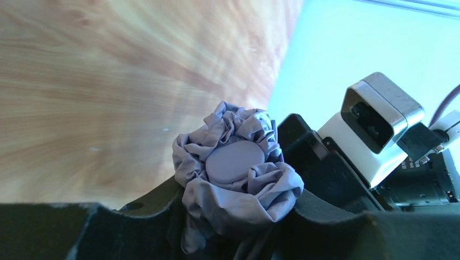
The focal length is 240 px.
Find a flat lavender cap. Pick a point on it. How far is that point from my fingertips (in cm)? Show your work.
Where the fingertips would meet: pixel (232, 159), depth: about 14.9 cm
Flat lavender cap: pixel (234, 160), depth: about 9.7 cm
Forward = object depth - fingertip depth = 9.7 - 14.9 = -5.2 cm
Right of the fingertips: about 0.2 cm
Down from the fingertips: about -0.6 cm
Straight-line distance = sqrt(forward^2 + right^2 + down^2) = sqrt((-5.2)^2 + 0.2^2 + (-0.6)^2) = 5.2 cm
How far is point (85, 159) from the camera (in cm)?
14.3
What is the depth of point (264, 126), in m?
0.10
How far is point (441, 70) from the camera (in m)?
0.70
